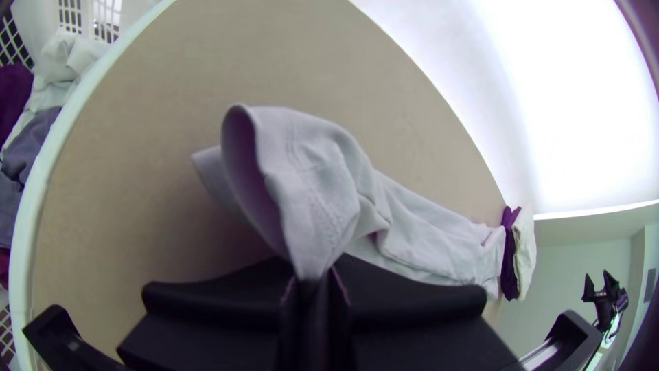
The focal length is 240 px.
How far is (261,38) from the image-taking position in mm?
173

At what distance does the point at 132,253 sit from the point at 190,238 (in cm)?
4.1

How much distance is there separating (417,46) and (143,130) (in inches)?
16.85

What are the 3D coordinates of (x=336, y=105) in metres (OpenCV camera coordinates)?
(0.021, -0.079, 0.210)

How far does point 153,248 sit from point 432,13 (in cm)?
45.1

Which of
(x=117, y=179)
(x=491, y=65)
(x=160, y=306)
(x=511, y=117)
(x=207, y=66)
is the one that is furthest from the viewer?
(x=511, y=117)

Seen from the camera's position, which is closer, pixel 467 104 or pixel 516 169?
pixel 467 104

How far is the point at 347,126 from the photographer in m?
0.215

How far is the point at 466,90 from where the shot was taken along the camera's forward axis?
387 mm

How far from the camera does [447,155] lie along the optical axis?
0.341 meters

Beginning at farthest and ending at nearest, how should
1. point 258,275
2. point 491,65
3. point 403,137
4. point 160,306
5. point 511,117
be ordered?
point 511,117, point 491,65, point 403,137, point 258,275, point 160,306

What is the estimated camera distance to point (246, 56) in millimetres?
164

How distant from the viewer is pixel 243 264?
14.9 cm

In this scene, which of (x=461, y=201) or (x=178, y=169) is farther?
(x=461, y=201)

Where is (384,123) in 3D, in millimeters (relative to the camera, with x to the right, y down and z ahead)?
(80, -75, 250)

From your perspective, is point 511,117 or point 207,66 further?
point 511,117

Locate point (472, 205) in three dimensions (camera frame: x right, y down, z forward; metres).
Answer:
(0.322, 0.030, 0.400)

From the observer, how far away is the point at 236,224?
0.150 m

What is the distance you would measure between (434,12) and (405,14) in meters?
0.051

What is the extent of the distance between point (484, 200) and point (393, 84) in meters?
0.391

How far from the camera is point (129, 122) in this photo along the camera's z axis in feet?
0.372

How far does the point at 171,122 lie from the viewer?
0.130 metres

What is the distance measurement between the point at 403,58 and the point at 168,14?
317mm
